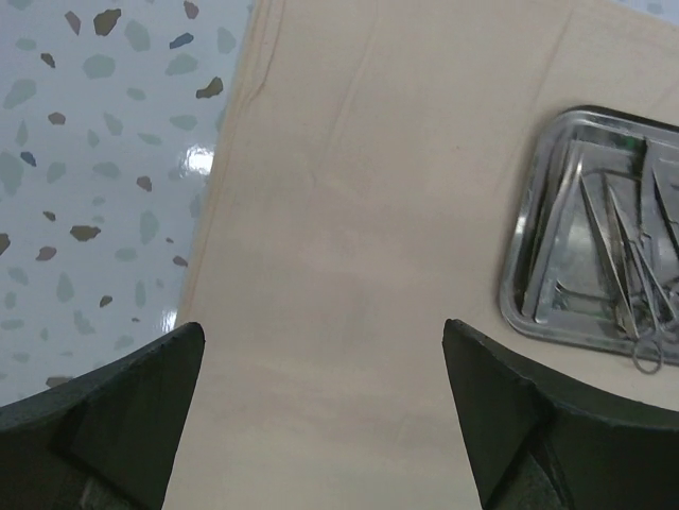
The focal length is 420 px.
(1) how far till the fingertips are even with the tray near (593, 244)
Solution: About 12.4 cm, forward only.
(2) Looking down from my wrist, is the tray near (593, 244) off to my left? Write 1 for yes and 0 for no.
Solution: 0
